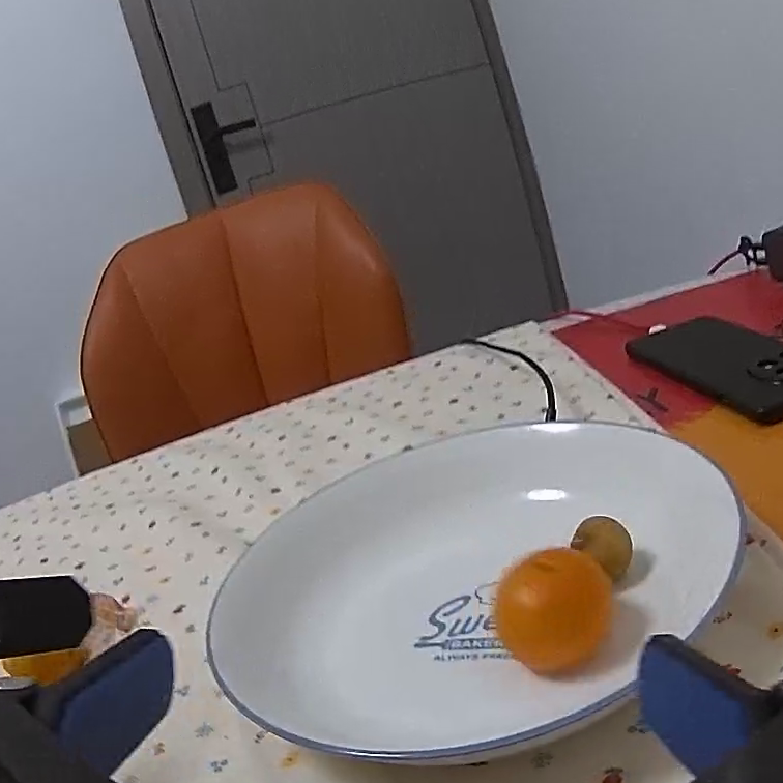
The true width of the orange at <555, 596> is 1.7 in.
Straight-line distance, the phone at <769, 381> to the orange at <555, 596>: 9.2 in.
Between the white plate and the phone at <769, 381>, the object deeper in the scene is the phone.
